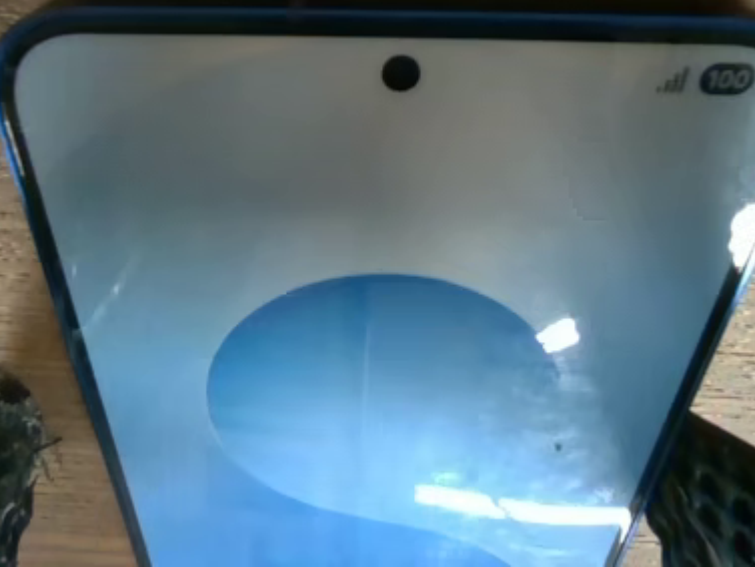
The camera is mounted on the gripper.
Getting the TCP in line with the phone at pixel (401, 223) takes 0.6 cm right and 4.0 cm up.
